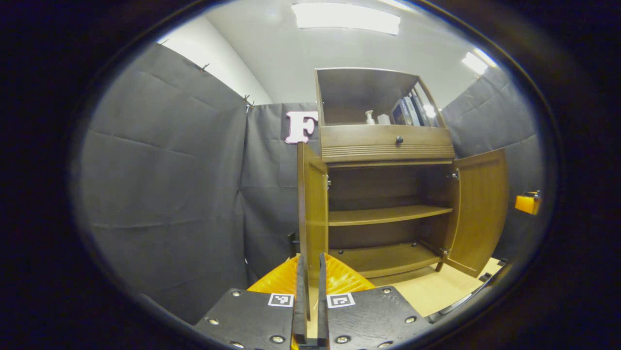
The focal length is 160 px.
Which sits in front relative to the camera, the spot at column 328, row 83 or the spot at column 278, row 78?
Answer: the spot at column 328, row 83
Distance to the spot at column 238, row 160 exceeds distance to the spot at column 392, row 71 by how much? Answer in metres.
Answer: 0.486 metres
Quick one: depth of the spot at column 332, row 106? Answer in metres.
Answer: 1.041 metres
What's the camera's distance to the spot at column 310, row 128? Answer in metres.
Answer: 1.278 metres
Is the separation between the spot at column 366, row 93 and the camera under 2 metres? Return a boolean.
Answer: true
